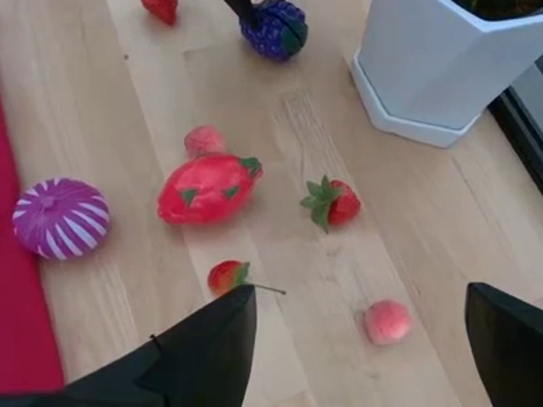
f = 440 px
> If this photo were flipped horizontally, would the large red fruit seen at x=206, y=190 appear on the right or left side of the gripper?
Right.
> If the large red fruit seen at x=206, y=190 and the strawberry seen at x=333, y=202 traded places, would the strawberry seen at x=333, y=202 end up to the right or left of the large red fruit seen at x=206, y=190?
Left.
